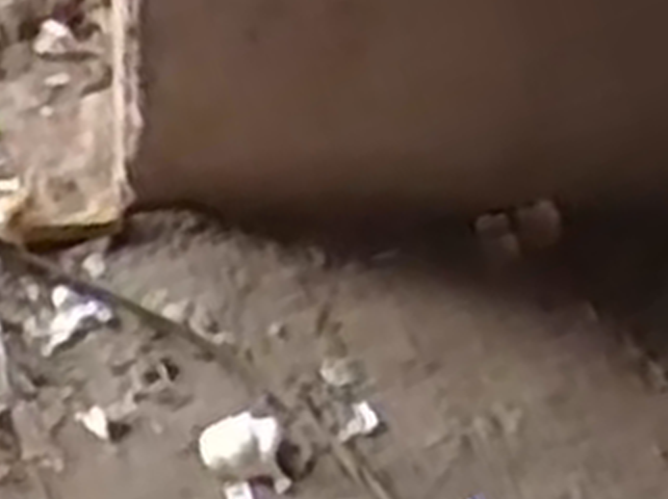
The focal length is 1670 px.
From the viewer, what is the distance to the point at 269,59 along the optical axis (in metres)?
0.91

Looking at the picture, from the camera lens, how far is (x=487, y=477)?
0.95 metres

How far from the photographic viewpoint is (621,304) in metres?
1.07

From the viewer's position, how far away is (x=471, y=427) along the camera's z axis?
96.0 centimetres

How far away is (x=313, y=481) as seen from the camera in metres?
0.93

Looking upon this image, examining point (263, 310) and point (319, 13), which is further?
point (263, 310)

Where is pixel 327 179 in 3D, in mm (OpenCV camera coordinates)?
(-4, -41, 996)

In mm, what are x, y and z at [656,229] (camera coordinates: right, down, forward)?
(198, -12, 1047)

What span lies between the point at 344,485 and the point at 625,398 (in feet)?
0.59

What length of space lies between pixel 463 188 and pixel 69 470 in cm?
28.8

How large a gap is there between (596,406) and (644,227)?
0.13 metres

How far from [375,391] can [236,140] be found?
0.17 metres

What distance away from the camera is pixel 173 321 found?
0.98 metres

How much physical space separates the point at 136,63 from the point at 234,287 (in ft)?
0.52

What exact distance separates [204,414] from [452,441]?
14.1 centimetres

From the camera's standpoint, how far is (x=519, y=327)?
39.40 inches

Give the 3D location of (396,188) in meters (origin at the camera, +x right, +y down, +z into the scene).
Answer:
(0.037, -0.037, 1.009)

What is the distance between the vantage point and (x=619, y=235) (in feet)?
3.46

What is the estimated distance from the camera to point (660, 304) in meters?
1.06
